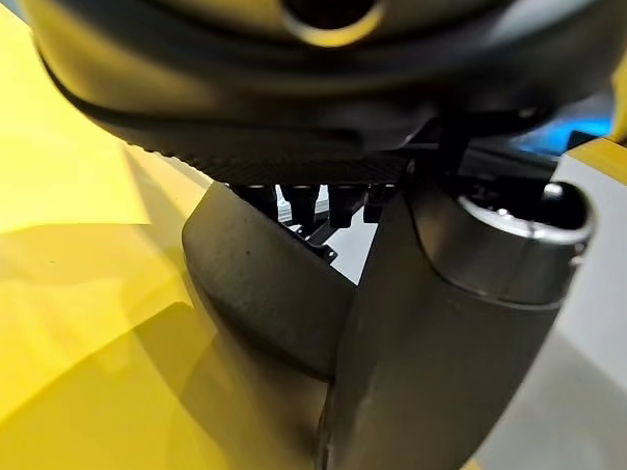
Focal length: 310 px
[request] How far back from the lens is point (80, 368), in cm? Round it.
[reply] 7
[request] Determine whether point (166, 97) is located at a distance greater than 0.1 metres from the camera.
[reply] No.
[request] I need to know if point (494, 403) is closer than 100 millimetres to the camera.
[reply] Yes.
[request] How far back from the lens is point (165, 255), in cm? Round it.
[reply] 13
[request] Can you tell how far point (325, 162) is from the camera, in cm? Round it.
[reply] 7
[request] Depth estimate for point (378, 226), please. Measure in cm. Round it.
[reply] 7
